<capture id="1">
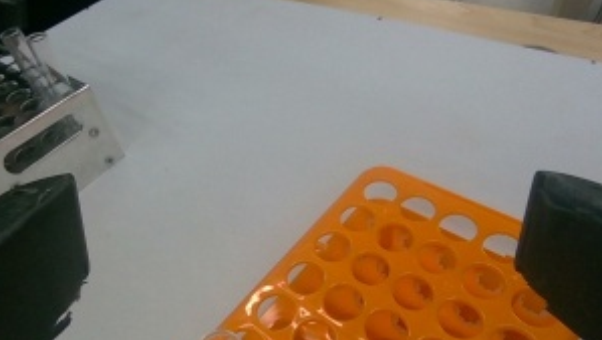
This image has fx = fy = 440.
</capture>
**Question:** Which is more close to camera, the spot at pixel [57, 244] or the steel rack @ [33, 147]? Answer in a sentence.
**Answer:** The spot at pixel [57, 244] is closer.

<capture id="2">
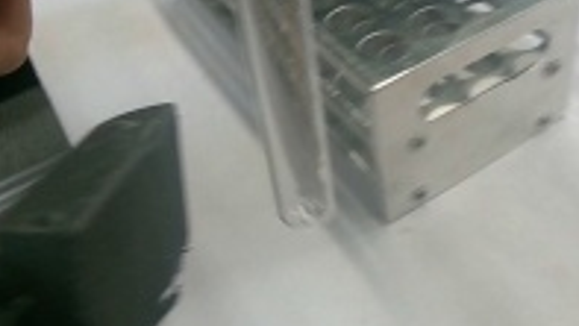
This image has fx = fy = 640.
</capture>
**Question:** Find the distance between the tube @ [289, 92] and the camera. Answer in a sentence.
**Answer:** It's 12.6 centimetres away.

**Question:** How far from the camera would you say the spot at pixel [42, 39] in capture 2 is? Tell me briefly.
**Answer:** Maybe 41.5 centimetres.

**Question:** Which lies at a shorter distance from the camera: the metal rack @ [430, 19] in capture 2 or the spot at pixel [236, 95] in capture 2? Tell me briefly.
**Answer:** The metal rack @ [430, 19] in capture 2.

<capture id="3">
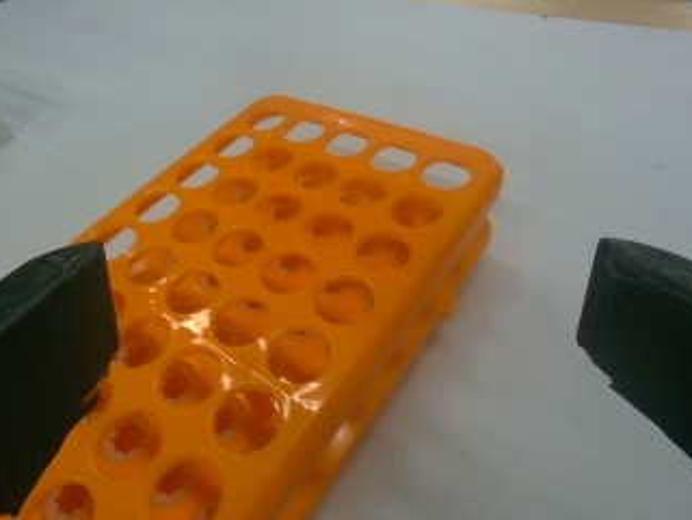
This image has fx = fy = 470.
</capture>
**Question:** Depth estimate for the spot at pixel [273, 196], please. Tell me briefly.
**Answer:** Around 18.0 centimetres.

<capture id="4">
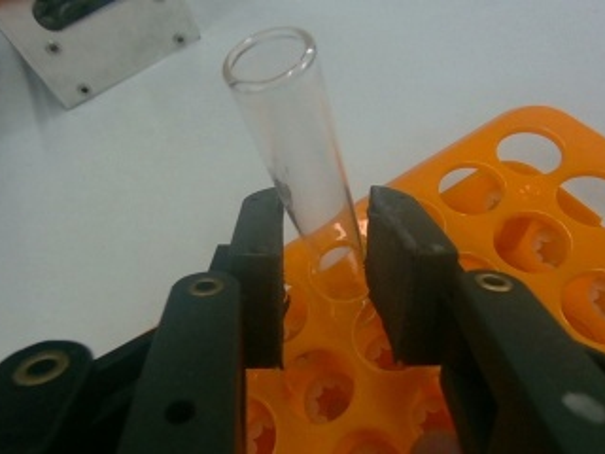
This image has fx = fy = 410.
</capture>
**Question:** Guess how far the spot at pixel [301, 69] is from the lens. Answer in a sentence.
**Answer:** That's 6.6 centimetres.

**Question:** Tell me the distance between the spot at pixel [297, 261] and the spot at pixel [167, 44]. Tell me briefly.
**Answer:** Roughly 21.7 centimetres in a straight line.

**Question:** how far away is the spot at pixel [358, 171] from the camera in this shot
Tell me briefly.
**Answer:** 19.6 centimetres or so.

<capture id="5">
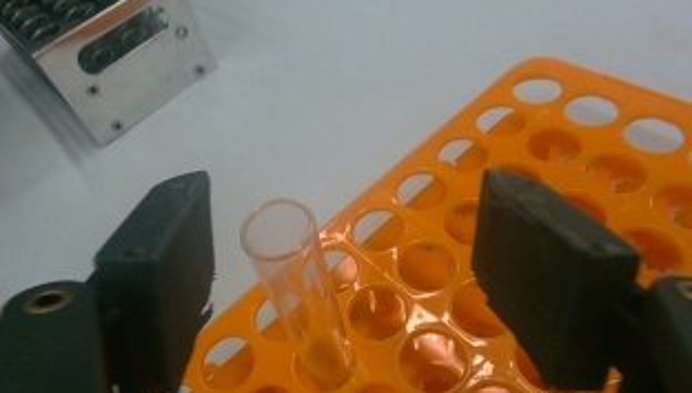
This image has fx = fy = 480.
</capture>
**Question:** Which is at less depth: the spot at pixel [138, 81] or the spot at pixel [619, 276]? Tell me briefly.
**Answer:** Should be the spot at pixel [619, 276].

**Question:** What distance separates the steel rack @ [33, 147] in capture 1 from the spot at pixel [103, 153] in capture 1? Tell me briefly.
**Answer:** Approximately 5.6 centimetres.

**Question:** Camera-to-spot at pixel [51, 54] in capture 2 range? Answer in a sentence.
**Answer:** Its depth is about 40.1 centimetres.

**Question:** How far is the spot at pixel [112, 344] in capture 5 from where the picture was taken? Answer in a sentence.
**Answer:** That's 7.0 centimetres.

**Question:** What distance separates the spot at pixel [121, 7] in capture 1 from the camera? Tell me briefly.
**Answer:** Roughly 59.7 centimetres.

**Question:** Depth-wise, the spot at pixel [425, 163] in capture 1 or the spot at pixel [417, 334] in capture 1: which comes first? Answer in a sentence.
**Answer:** The spot at pixel [417, 334] in capture 1 is nearer.

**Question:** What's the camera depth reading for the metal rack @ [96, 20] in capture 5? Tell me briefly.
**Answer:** 27.8 centimetres from the camera.

